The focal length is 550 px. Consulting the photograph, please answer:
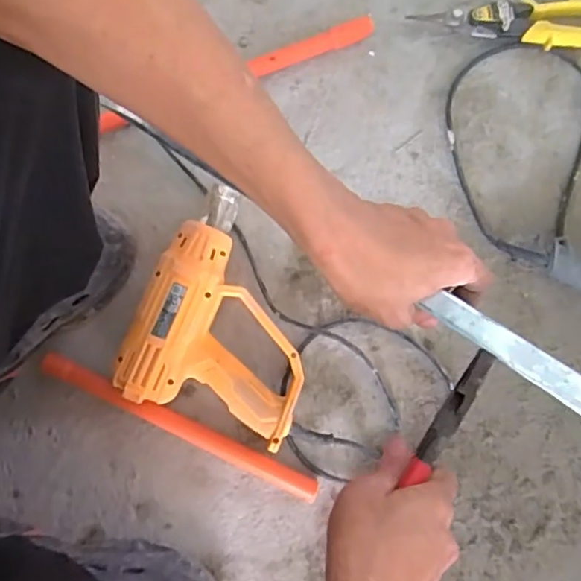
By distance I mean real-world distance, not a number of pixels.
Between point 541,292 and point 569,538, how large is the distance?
0.841ft

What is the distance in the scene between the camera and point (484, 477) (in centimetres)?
59.9

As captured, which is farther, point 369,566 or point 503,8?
point 503,8

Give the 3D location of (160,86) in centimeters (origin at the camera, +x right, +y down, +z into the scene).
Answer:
(-6.0, -9.5, 24.8)

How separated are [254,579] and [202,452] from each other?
0.137 meters

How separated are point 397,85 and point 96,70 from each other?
48.5cm

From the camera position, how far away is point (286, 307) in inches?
24.39

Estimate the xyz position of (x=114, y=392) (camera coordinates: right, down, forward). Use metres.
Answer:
(-0.191, 0.109, 0.600)

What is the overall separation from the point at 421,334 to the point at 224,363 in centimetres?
21.9

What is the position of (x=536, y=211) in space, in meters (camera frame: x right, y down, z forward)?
(0.281, -0.091, 0.628)

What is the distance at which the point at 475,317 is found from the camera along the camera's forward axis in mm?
357

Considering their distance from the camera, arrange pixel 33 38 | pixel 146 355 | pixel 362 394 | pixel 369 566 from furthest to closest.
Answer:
pixel 362 394 → pixel 146 355 → pixel 369 566 → pixel 33 38

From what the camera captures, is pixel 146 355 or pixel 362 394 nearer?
pixel 146 355

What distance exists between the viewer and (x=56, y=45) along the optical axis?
9.33 inches

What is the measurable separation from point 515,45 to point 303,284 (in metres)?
0.388

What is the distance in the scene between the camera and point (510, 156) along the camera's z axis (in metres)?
0.640

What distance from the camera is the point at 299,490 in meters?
0.586

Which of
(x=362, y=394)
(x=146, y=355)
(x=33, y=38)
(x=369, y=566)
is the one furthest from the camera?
(x=362, y=394)

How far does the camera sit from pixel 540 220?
62.5 centimetres

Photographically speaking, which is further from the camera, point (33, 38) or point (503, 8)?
point (503, 8)

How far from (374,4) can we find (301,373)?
0.458m

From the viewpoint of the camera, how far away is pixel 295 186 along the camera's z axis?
283 mm

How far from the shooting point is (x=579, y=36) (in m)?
0.645
